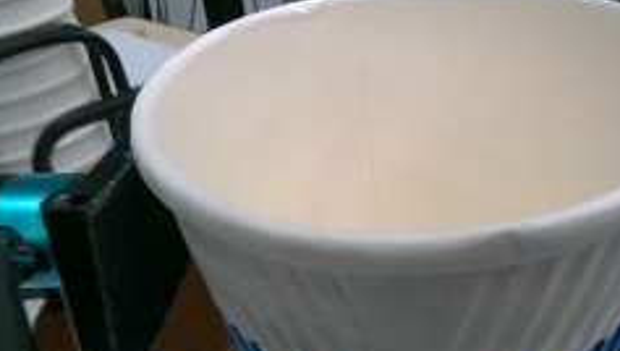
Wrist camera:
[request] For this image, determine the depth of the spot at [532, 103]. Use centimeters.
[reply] around 10.0 cm
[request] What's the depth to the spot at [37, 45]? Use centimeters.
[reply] around 24.3 cm
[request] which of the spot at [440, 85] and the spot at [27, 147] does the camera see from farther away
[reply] the spot at [27, 147]
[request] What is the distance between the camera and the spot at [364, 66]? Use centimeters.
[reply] around 10.5 cm
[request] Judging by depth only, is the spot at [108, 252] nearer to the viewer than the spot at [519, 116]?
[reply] yep
